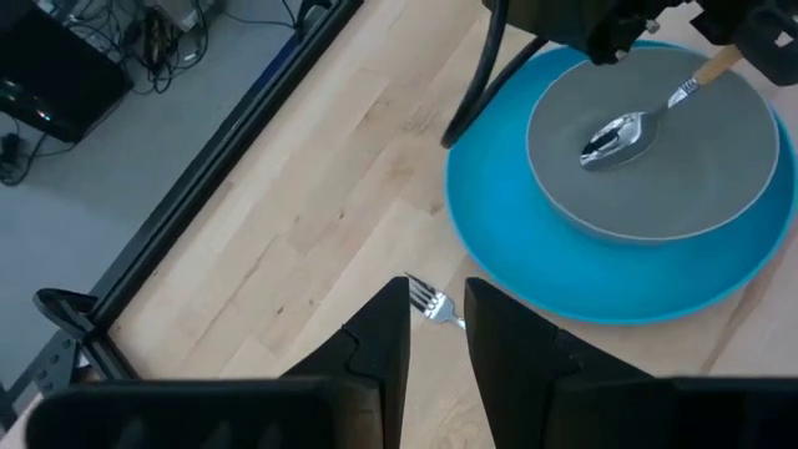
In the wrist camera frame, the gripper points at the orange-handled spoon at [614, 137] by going up.
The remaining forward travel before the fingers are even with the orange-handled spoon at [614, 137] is 0.241 m.
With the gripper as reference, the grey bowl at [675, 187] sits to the right.
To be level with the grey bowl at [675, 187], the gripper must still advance 0.210 m.
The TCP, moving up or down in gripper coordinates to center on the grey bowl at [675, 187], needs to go 0.022 m down.
